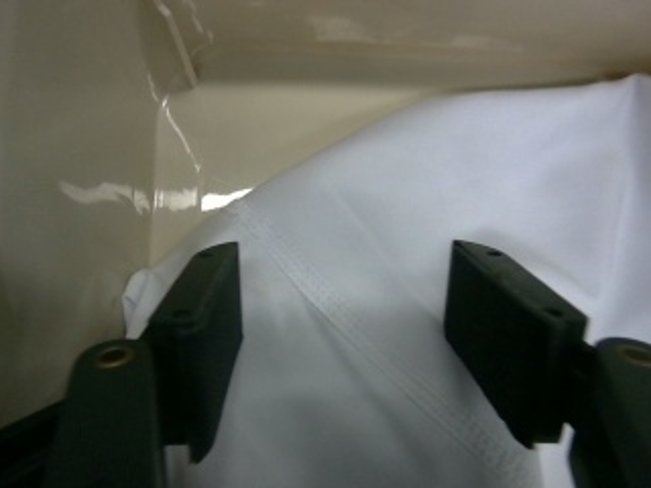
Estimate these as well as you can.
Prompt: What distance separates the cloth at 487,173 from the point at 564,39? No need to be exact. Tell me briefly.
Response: Measured point to point, the cloth at 487,173 and the point at 564,39 are 6 cm apart.

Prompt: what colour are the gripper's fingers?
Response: the gripper's fingers are black.

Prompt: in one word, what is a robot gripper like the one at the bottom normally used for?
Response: grasping

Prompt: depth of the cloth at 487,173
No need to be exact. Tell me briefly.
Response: Relative to the camera, the cloth at 487,173 sits at a depth of 12 cm.

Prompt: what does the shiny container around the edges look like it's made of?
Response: it looks like it's made of smooth, glossy plastic.

